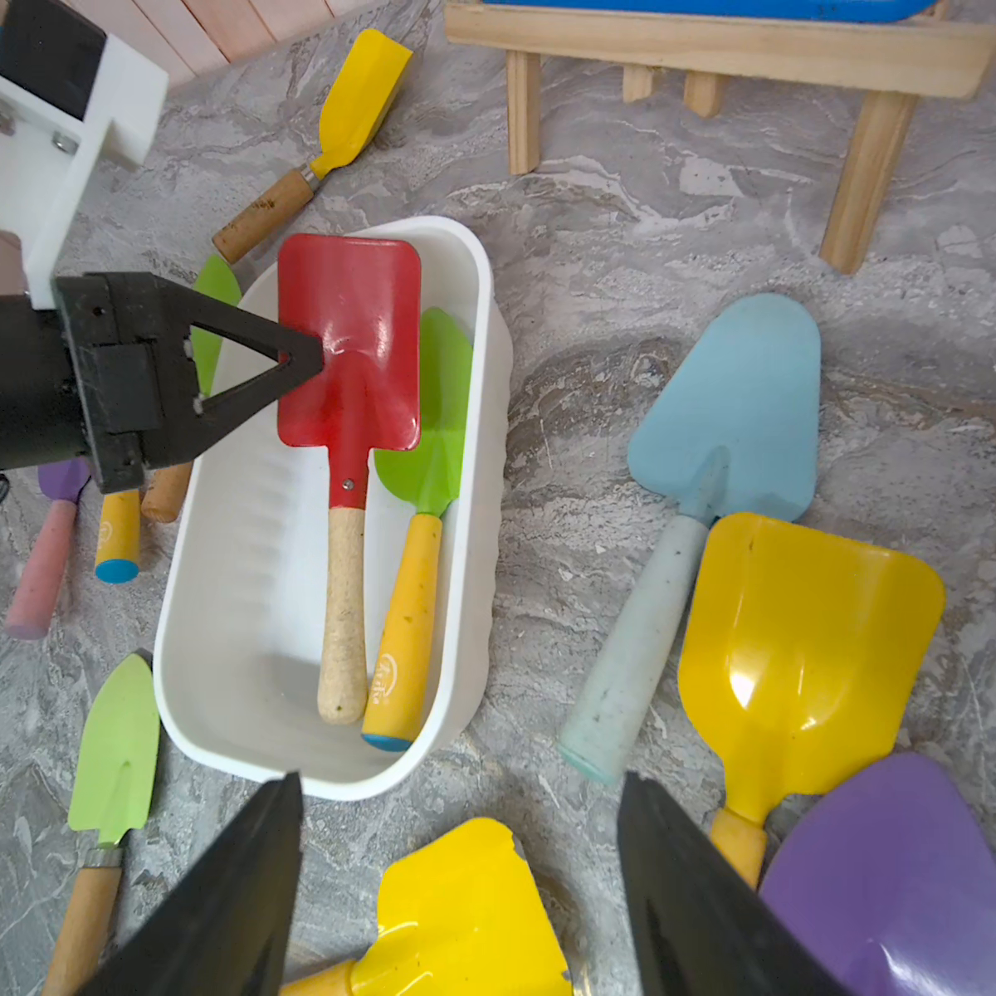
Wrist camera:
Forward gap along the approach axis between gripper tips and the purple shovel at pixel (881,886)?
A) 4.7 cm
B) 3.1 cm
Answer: A)
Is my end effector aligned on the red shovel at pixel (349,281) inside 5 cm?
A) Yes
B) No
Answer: B)
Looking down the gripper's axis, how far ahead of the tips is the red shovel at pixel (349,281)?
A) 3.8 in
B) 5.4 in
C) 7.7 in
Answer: C)
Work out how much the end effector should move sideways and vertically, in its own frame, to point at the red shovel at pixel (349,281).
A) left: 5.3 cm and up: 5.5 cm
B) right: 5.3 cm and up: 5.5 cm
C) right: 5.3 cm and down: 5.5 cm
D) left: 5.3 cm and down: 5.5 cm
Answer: A)
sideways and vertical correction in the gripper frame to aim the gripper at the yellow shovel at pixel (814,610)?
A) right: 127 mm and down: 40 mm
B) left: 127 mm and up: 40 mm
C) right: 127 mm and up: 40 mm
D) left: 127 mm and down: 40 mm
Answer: A)
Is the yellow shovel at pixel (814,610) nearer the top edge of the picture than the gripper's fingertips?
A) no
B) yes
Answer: B)
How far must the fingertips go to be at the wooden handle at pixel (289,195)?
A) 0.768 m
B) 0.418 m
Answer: B)
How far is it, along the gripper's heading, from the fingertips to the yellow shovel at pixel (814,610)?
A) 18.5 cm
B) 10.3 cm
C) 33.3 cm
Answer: B)
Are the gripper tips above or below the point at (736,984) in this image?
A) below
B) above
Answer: B)
